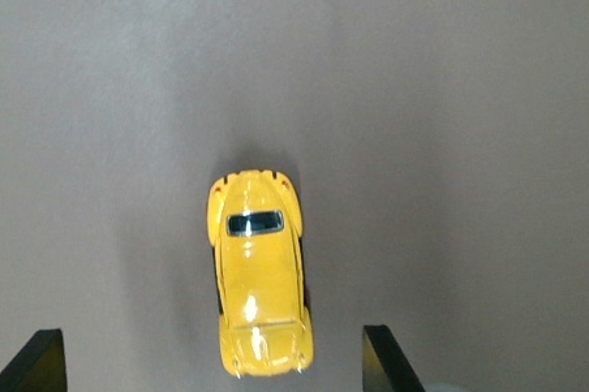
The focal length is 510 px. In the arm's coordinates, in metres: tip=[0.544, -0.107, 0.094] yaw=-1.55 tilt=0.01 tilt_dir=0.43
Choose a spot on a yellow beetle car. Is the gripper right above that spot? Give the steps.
Yellow beetle car: at (253, 219)
Where the gripper would land: (225, 261)
Offset right in the image ≈ 0.013 m
Offset up in the image ≈ 0.019 m
Image right, in the arm's axes = (cos(yaw), sin(yaw)) = (cos(-1.55), sin(-1.55)) = (0.021, -1.000)
Image up, in the arm's axes = (-sin(yaw), cos(yaw)) = (1.000, 0.021)
Move = offset right × image right + offset up × image up = 0.013 × (0.021, -1.000) + 0.019 × (1.000, 0.021) = (0.019, -0.013) m
Target = tip + move = (0.544, -0.107) + (0.019, -0.013) = (0.563, -0.120) m
Length of the move = √(0.019² + (-0.013)²) = 0.023 m
Lined up (within 0.02 m)? 0.023 ≥ 0.02, so no
